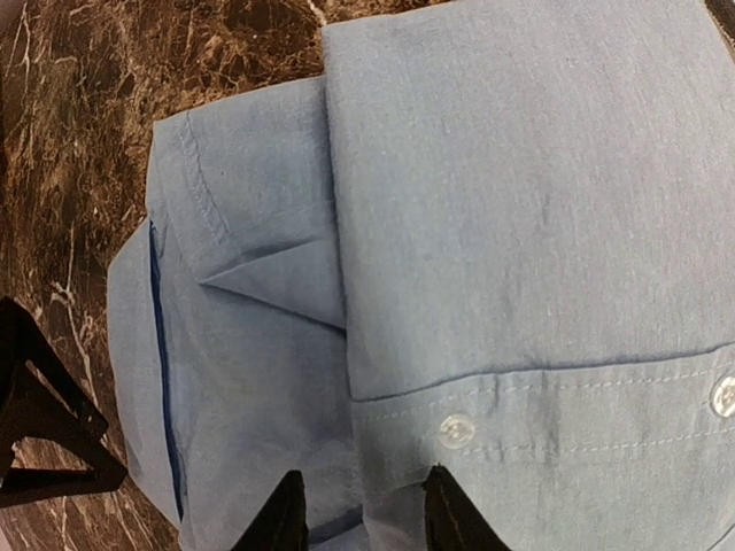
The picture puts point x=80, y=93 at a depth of 8.3 in.
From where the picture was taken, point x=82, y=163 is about 8.1 in away.
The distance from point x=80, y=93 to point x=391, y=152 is 9.7 in.
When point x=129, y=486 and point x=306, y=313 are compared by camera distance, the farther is point x=129, y=486.
